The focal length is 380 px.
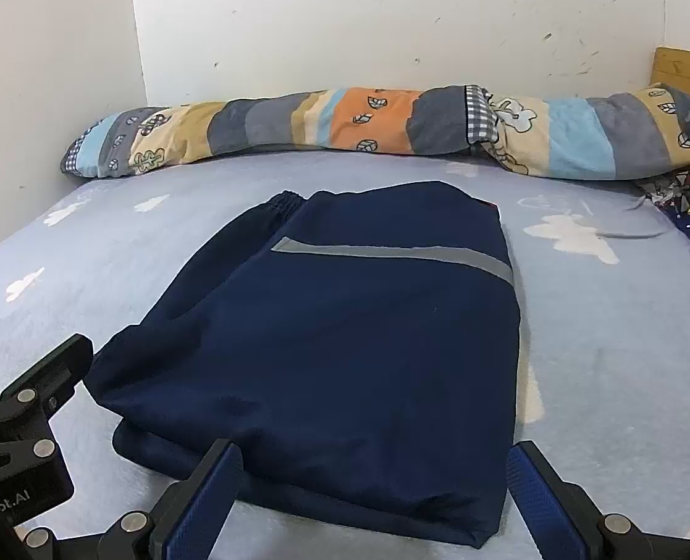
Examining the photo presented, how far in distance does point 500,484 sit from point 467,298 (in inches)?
5.24

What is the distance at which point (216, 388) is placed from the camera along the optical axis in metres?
0.224

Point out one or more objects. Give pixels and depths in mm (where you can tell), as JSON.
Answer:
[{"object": "bed", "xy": [659, 359], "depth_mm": 248}, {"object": "rolled patchwork quilt", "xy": [381, 125], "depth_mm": 739}, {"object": "scuffed white wall", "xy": [381, 7]}, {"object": "folded navy garment", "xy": [344, 347], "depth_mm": 241}]

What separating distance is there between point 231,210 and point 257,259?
28.5 centimetres

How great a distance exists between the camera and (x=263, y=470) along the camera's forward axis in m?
0.194

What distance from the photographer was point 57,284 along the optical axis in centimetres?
46.0

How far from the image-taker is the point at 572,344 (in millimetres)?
278

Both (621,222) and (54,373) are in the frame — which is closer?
(54,373)

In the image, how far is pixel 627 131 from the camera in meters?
0.546

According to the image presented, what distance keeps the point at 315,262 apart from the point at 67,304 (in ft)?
1.170

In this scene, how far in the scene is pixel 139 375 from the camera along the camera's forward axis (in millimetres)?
237

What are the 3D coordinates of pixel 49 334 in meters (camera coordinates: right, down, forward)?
(-0.357, 0.048, 0.355)

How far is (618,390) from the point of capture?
0.231m

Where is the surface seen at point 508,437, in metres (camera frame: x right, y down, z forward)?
(0.096, 0.091, 0.197)

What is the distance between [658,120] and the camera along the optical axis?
0.502 m

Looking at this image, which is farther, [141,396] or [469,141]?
[469,141]

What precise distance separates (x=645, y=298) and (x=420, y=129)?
526 millimetres
